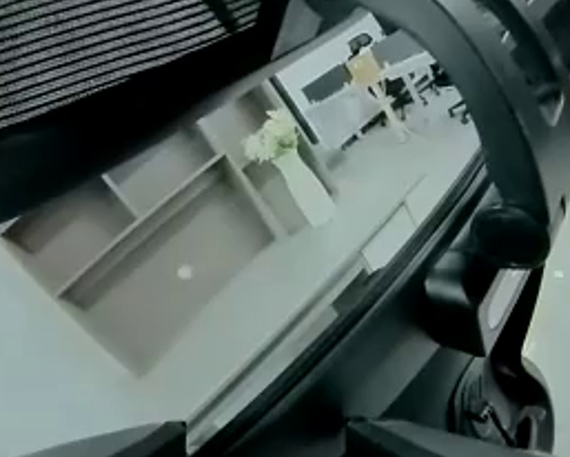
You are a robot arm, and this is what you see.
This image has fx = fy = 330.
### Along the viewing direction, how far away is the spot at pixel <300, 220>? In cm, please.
Approximately 105.4 centimeters.

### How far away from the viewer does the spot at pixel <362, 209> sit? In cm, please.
Estimated at 95.2 centimeters.

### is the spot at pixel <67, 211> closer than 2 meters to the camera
yes

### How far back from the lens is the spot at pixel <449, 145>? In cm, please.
I'd say 272.6 centimeters.

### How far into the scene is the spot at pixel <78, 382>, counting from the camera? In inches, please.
The camera is 31.1 inches from the spot at pixel <78, 382>.

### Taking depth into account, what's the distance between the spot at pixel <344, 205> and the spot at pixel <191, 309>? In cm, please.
My estimate is 58.8 centimeters.

